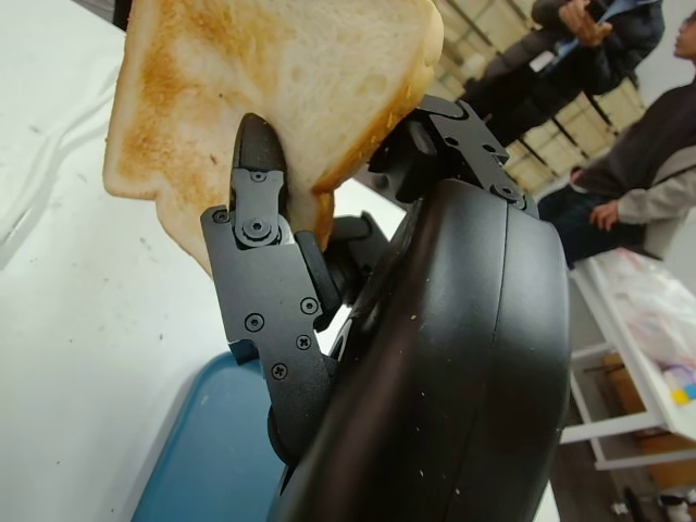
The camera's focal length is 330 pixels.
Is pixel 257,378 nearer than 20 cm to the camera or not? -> No
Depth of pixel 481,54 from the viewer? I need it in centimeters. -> About 241.5 cm.
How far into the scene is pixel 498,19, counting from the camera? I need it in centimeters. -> That's 229.4 cm.
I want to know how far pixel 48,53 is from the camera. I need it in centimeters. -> Pixel 48,53 sits about 28.4 cm away.
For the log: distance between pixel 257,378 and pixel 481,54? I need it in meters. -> It's about 2.915 m.
